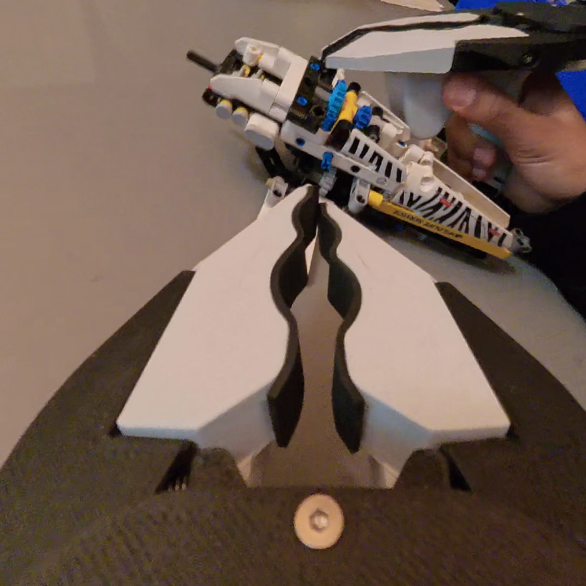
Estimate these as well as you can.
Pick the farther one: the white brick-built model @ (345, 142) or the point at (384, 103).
point at (384, 103)
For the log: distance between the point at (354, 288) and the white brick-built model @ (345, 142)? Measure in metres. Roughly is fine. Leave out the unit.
0.12
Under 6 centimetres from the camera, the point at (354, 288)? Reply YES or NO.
NO.
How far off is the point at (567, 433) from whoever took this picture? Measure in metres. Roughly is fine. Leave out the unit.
0.06
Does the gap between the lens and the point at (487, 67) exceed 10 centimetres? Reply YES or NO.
YES.
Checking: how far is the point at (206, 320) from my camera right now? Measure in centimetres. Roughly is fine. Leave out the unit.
9
